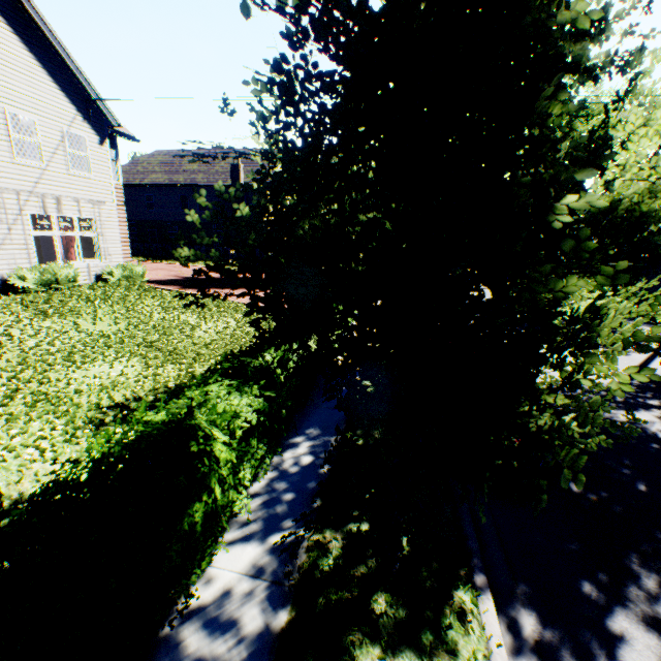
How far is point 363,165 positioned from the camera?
7.88ft

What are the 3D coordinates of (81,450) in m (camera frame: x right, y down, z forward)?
(-4.01, 1.94, 5.32)

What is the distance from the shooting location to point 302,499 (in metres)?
4.85

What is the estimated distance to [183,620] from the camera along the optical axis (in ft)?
10.7

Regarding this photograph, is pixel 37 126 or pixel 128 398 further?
pixel 37 126

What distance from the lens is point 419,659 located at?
3033mm

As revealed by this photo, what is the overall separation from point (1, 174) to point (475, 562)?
16568mm

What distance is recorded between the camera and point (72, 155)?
1355 cm

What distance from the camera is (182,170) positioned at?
34.3 m

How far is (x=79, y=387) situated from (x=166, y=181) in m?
33.0

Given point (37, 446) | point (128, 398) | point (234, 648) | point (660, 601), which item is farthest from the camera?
point (128, 398)

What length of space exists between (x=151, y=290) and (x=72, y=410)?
9250 millimetres

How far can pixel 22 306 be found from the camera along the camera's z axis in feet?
33.2

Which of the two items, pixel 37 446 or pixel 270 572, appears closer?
pixel 270 572

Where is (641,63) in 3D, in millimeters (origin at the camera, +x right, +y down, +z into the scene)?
(2148, -1841, 2279)

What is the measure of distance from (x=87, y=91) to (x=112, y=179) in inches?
128

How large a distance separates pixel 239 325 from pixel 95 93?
37.3 ft

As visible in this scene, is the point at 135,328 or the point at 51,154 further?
the point at 51,154

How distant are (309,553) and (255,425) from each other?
1.72 meters

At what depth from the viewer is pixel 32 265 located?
467 inches

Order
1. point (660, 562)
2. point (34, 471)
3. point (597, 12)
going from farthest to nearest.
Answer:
point (34, 471) > point (660, 562) > point (597, 12)

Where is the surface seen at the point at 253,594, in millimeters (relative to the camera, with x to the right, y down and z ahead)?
(-823, 2823, 3535)

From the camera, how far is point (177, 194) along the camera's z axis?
33375 millimetres
